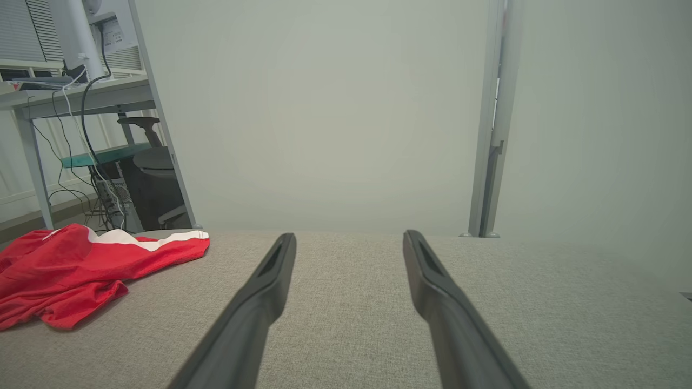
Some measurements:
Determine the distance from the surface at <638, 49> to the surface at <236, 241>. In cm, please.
Just about 94.4 cm.

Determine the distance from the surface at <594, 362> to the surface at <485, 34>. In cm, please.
Just about 65.3 cm.

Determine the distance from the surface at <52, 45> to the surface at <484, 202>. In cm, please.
Just about 318.9 cm.

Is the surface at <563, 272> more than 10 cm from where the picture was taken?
Yes

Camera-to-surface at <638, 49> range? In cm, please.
I'd estimate 54.9 cm.

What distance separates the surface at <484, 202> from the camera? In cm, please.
That's 74.2 cm.

